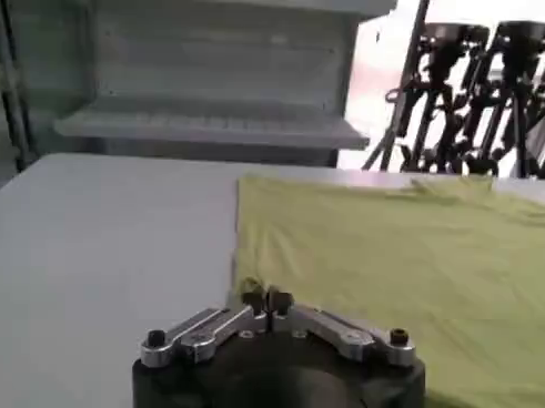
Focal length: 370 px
<question>Could you estimate how far the spot at x=150, y=253 is from the camera?</question>
<answer>0.37 metres.</answer>
<question>How far from the camera would you say the spot at x=4, y=243 is?</question>
<answer>0.35 metres.</answer>
<question>Which one is closer to the lens, the spot at x=544, y=73 or the spot at x=460, y=354, in this image?</question>
<answer>The spot at x=460, y=354.</answer>
<question>How far off is the spot at x=173, y=105 from whoever took this picture?</question>
<answer>1.22 metres.</answer>
